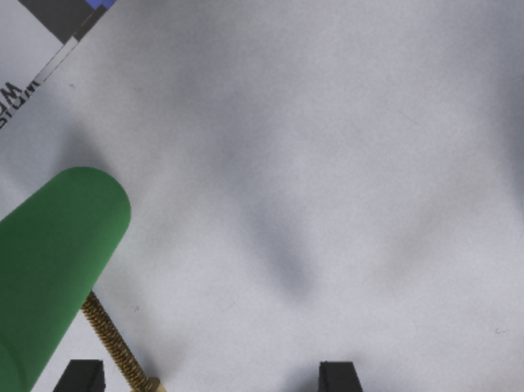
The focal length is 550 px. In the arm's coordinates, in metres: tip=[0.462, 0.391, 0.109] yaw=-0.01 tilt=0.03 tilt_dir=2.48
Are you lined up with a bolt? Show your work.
Bolt: pixel (141, 384)
Going straight down, the gripper lands at: (215, 341)
Gap right in the image ≈ -0.022 m
Gap up in the image ≈ -0.011 m
Image right, in the arm's axes = (cos(yaw), sin(yaw)) = (cos(-0.01), sin(-0.01)) = (1.000, -0.010)
Image up, in the arm's axes = (-sin(yaw), cos(yaw)) = (0.010, 1.000)
Move = gap right · image right + gap up · image up = -0.022 · (1.000, -0.010) + (-0.011) · (0.010, 1.000) = (-0.022, -0.011) m
Target = tip + move = (0.462, 0.391) + (-0.022, -0.011) = (0.440, 0.380) m
Distance to move = √((-0.022)² + (-0.011)²) = 0.025 m
Lined up (within 0.02 m)? 0.025 ≥ 0.02, so no
